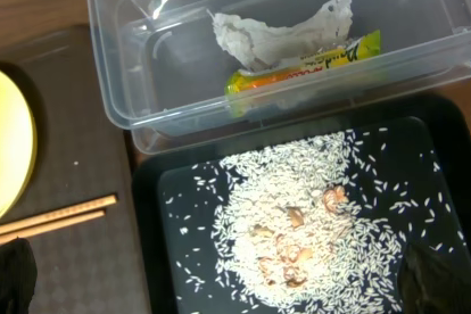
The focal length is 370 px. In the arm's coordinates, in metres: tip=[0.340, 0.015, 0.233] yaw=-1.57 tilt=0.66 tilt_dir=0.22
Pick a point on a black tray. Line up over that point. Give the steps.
Black tray: pixel (426, 113)
Where the gripper would land: (258, 234)
Gap right in the picture ≈ 0.142 m
Gap up in the picture ≈ 0.101 m
Picture right, in the arm's axes = (cos(yaw), sin(yaw)) = (cos(-1.57), sin(-1.57)) = (0.001, -1.000)
Picture up, in the arm's axes = (-sin(yaw), cos(yaw)) = (1.000, 0.001)
Move = gap right × picture right + gap up × picture up = 0.142 × (0.001, -1.000) + 0.101 × (1.000, 0.001) = (0.101, -0.142) m
Goal = tip + move = (0.340, 0.015) + (0.101, -0.142) = (0.441, -0.127) m
Length of the move = √(0.101² + (-0.142)²) = 0.174 m
Lined up already (within 0.02 m)? 0.174 ≥ 0.02, so no
